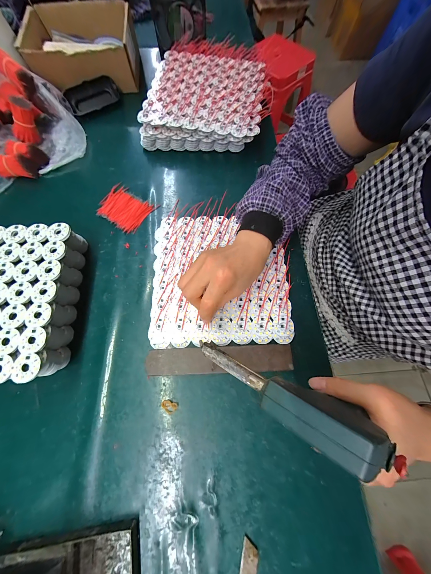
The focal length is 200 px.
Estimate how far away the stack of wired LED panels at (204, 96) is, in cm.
44.5
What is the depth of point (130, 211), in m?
0.383
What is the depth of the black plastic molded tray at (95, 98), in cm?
46.7
